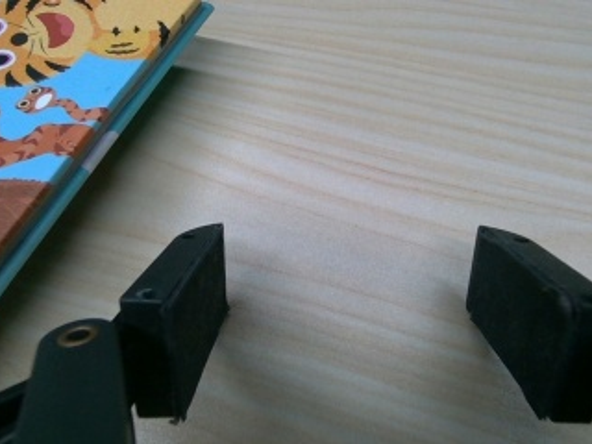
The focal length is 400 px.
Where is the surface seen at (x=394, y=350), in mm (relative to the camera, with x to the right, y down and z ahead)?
(25, 32, 99)

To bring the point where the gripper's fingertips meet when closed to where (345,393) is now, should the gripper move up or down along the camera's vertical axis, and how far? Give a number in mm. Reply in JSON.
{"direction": "down", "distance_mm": 34}

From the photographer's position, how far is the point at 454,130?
13.5 cm

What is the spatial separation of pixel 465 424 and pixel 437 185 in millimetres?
67

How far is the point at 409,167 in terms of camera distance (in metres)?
0.128

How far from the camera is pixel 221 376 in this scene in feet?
0.319

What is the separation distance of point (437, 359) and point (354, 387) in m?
0.022

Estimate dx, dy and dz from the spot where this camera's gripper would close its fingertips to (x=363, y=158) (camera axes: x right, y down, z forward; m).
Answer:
(0.010, -0.027, 0.018)

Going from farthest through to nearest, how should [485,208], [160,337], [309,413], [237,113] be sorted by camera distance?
1. [237,113]
2. [485,208]
3. [309,413]
4. [160,337]

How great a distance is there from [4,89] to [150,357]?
8.8 centimetres

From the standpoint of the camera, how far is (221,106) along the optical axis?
0.144 metres

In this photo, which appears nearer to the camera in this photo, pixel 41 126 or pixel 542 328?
pixel 542 328

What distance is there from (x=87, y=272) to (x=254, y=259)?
0.046 meters

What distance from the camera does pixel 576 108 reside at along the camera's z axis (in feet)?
0.455

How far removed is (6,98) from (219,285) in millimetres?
76

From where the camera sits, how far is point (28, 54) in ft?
0.371

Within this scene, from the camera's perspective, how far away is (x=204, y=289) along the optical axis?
7.7cm

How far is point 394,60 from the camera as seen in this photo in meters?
0.155

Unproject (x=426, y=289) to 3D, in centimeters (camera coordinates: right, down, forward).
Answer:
(3.5, 1.8, 10.7)

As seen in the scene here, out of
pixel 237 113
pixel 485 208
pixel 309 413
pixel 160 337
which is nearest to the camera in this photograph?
pixel 160 337

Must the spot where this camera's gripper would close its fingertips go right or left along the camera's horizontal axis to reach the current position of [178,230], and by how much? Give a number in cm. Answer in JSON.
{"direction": "left", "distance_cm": 4.6}

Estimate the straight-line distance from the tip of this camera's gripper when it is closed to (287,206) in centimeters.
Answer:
2.1

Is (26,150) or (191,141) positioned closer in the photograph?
(26,150)

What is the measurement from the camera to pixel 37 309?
10.7cm

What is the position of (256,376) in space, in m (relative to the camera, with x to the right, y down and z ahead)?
(-0.009, 0.037, 0.097)

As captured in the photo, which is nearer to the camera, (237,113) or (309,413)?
(309,413)

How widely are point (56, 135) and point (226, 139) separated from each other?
5.2 centimetres
